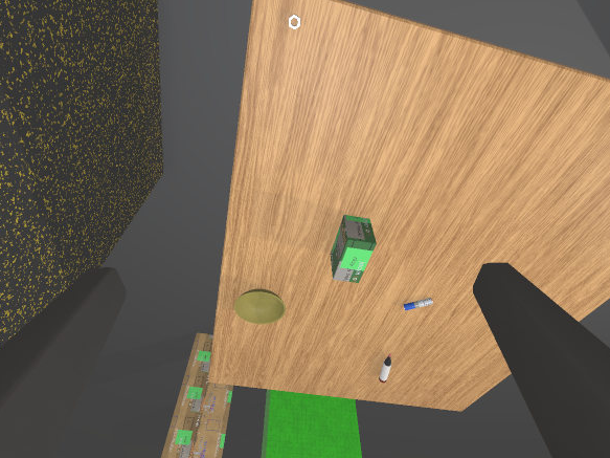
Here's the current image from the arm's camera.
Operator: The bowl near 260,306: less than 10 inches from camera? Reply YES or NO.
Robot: NO
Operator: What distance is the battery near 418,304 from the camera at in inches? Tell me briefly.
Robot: It's about 20.5 inches away.
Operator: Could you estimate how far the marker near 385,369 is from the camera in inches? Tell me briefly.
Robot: About 25.0 inches from the camera.
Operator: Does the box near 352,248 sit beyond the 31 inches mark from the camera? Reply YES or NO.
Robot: NO
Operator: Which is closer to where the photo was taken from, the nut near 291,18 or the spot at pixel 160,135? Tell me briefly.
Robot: The nut near 291,18 is closer.
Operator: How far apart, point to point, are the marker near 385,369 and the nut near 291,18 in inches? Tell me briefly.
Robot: Close to 23.7 inches.
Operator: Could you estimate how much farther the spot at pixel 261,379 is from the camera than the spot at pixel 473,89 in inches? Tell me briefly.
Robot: Depth difference is 14.4 inches.
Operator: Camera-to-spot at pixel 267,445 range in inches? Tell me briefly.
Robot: 71.4 inches from the camera.
